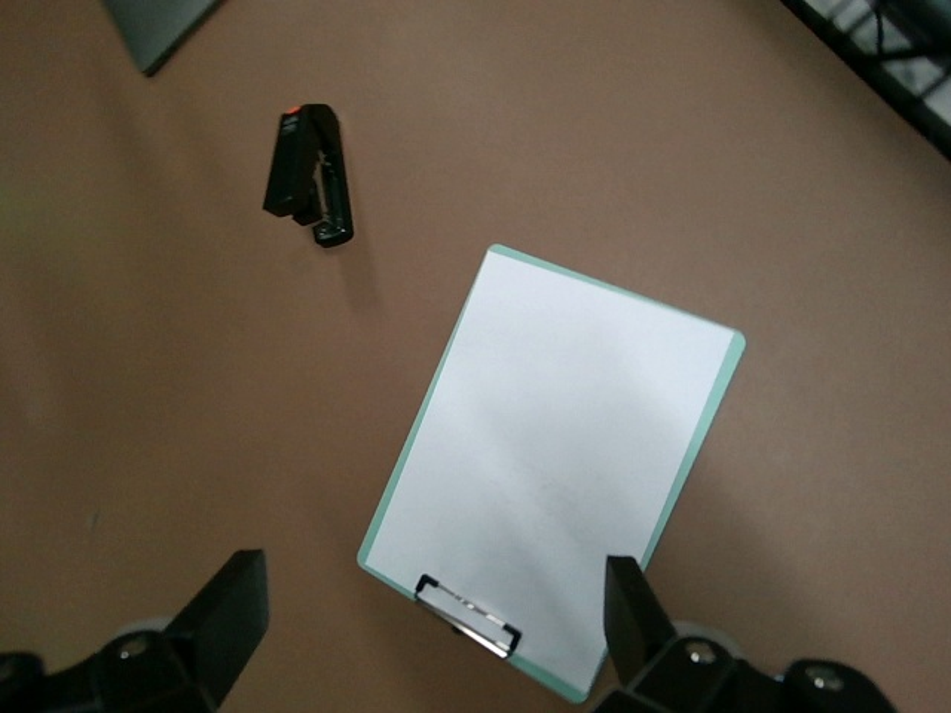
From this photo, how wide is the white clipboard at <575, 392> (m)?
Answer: About 0.219 m
